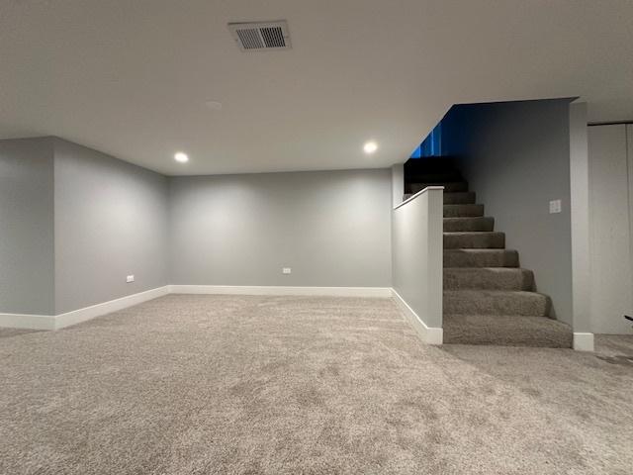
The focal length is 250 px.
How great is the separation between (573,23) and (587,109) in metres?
1.36

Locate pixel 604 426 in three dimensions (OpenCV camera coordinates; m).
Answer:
(1.57, 1.03, 1.36)

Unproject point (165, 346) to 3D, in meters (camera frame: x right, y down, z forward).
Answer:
(-1.43, 1.04, 2.37)

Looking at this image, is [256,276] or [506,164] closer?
[506,164]

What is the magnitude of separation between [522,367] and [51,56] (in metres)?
3.93

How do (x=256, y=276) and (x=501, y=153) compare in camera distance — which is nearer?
(x=501, y=153)

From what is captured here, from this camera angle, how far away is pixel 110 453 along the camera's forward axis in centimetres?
120

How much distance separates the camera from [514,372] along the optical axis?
1870mm

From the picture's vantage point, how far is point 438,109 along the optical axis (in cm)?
227

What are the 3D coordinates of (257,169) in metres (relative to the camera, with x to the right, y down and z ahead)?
(-1.02, -1.18, 4.33)

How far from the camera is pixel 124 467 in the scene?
3.68 ft

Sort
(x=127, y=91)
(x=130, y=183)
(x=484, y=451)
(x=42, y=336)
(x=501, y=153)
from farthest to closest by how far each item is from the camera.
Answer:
(x=130, y=183) > (x=501, y=153) > (x=42, y=336) > (x=127, y=91) > (x=484, y=451)

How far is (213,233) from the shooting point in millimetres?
4664

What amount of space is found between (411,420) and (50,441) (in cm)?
190

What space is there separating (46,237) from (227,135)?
7.96 feet

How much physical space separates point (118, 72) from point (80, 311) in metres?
2.94

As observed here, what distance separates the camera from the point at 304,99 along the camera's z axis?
2086 mm

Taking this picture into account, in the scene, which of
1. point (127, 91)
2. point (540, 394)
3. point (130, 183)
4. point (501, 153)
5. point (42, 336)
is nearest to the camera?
point (540, 394)

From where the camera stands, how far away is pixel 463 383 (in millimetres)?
1744

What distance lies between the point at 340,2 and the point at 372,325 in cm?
279

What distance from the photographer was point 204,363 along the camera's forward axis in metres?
2.04

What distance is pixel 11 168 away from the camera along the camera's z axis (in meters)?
2.95

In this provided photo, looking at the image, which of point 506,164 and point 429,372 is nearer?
point 429,372
